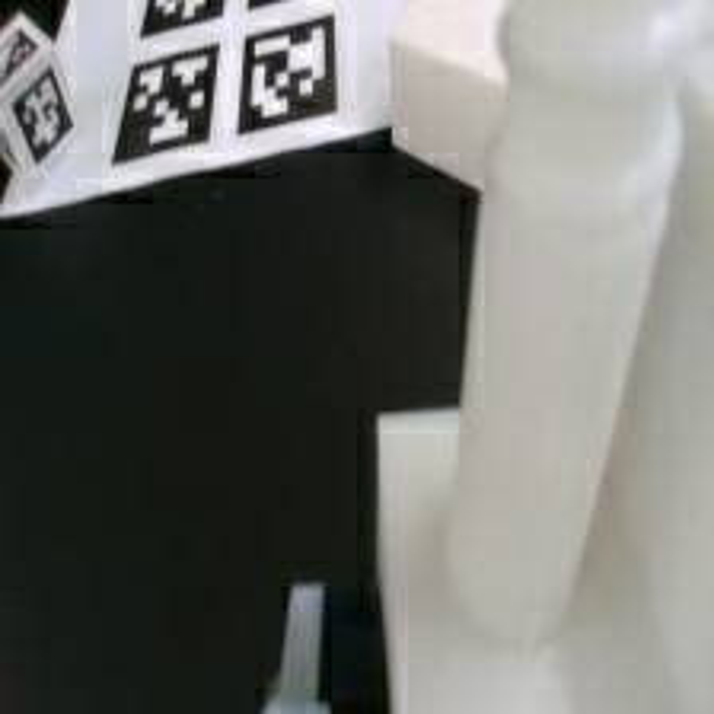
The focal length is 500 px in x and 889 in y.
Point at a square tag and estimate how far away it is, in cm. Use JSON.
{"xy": [288, 71], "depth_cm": 25.1}
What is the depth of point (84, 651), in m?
0.152
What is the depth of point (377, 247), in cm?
19.8
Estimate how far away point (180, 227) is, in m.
0.218
